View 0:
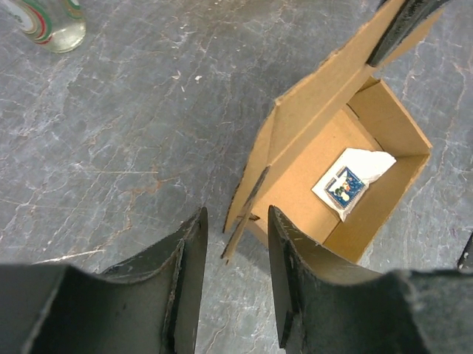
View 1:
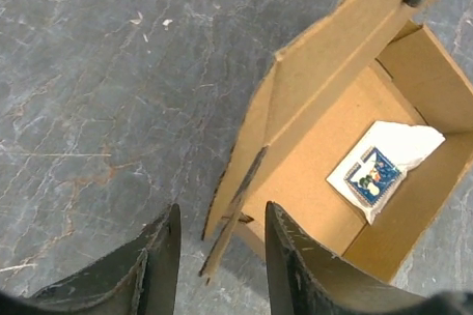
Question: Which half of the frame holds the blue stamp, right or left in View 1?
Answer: right

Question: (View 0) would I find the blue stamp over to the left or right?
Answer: right

